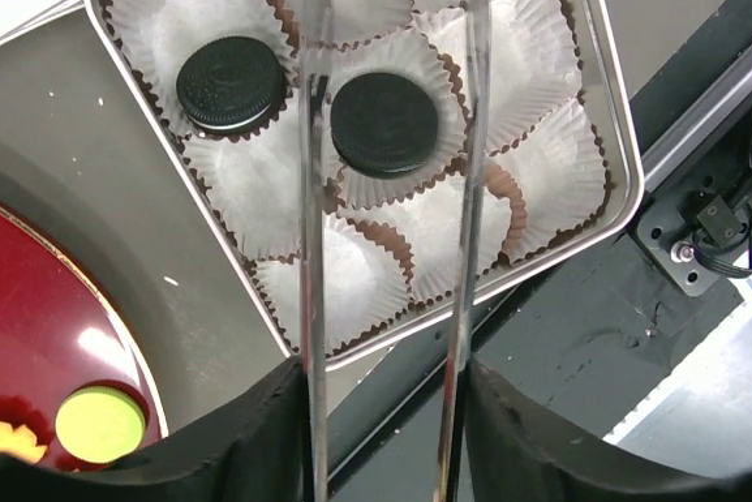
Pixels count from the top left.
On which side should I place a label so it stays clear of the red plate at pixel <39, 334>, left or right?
right

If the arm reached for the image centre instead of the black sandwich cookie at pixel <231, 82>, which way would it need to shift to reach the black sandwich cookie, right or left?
left

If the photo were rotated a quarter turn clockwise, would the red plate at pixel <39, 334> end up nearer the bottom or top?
top

